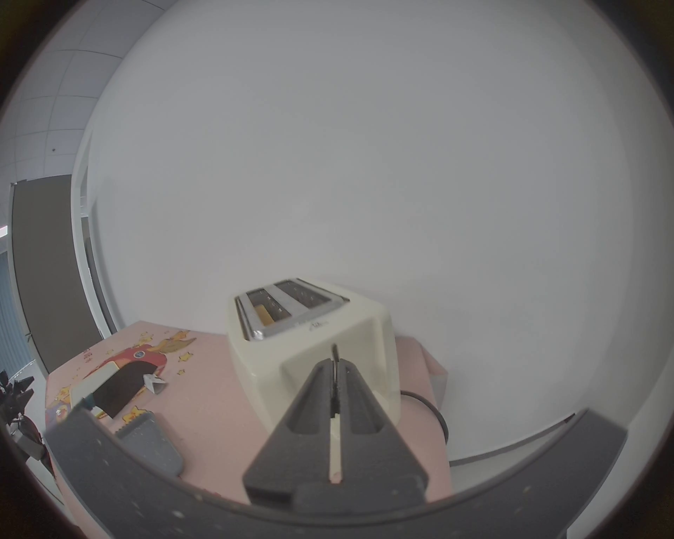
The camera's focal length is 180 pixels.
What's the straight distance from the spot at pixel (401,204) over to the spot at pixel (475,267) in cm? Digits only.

17.1

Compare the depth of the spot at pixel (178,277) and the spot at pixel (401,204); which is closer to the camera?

spot at pixel (401,204)

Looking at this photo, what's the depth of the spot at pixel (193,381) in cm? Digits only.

26.1

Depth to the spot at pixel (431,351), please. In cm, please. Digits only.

32.7

